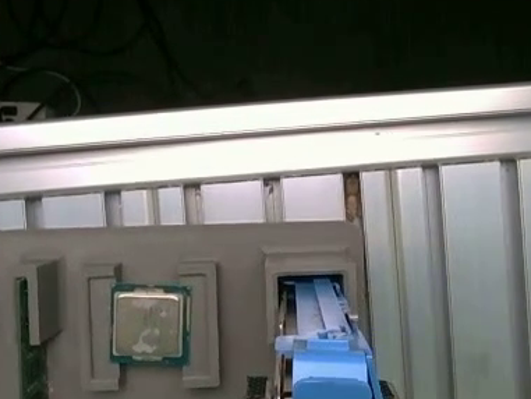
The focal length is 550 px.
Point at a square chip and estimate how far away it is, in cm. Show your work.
Pixel: (149, 325)
Edges: (149, 364), (151, 286)
Size in the image = sqrt((151 - 149)^2 + (364 - 286)^2) = 78 px
True size ≈ 3.7 cm
Distance from the camera = focal length * true size / size in the image = 550 * 3.7 / 78 = 26.1 cm
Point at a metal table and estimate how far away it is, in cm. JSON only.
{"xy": [514, 265], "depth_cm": 28.2}
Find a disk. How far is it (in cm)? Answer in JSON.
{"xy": [332, 382], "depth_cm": 12.9}
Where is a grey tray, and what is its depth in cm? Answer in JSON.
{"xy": [222, 242], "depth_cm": 26.8}
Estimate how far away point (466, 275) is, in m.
0.28
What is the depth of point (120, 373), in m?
0.26
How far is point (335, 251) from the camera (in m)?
0.26
